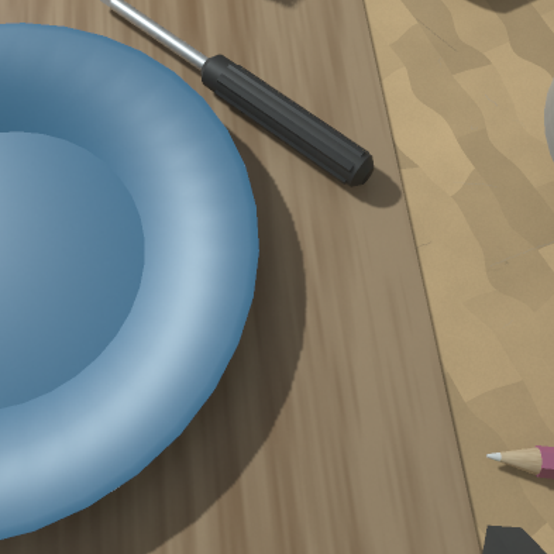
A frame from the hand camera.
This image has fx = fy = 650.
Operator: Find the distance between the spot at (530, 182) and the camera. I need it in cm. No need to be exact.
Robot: 24 cm
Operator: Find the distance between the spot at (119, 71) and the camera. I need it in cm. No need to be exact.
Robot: 24 cm
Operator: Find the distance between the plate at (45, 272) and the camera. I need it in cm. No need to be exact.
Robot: 22 cm
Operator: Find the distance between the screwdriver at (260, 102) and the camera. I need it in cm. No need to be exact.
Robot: 23 cm
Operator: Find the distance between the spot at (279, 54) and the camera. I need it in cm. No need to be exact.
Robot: 26 cm
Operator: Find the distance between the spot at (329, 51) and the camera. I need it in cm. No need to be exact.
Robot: 26 cm
